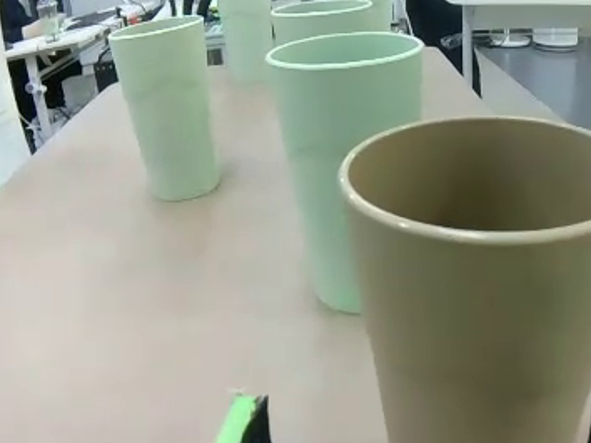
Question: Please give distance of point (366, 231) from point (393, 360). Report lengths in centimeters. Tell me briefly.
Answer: Somewhere around 4.2 cm.

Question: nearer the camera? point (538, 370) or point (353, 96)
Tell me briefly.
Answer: Should be point (538, 370).

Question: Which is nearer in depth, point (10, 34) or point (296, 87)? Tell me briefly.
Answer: Going with point (296, 87).

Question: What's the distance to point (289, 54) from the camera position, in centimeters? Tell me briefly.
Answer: It's roughly 33.8 cm from the lens.

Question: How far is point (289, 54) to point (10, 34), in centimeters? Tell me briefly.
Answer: It comes to 310.7 cm.

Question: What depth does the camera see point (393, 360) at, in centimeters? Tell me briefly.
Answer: Somewhere near 16.3 cm.

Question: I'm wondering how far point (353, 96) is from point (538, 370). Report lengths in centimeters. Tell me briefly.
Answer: About 18.2 cm apart.

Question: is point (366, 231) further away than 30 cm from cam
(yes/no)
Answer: no

